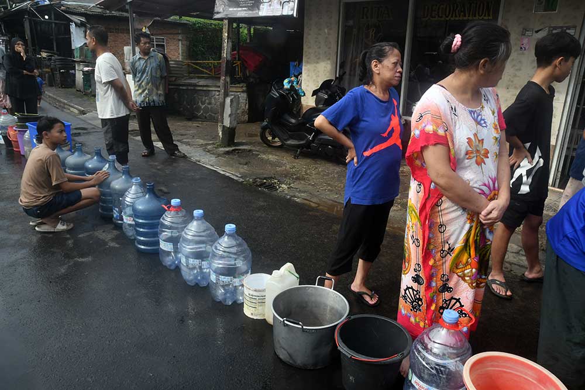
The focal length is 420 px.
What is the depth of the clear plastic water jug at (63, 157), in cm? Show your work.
Opposite edges: (56, 148), (65, 169)
Real size: about 31.9 cm
Size in pixels = sqrt((65 - 56)^2 + (169 - 148)^2) = 23 px
Distance = focal length * real size / size in pixels = 420 * 31.9 / 23 = 582.5 cm
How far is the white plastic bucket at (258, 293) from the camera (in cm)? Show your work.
Opposite edges: (258, 273), (252, 318)
Real size: about 34.9 cm
Size in pixels = sqrt((258 - 252)^2 + (318 - 273)^2) = 45 px
Distance = focal length * real size / size in pixels = 420 * 34.9 / 45 = 325.7 cm
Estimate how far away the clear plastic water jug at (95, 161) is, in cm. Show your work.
Opposite edges: (101, 149), (85, 173)
Real size: about 36.8 cm
Size in pixels = sqrt((101 - 85)^2 + (173 - 149)^2) = 29 px
Distance = focal length * real size / size in pixels = 420 * 36.8 / 29 = 533.0 cm
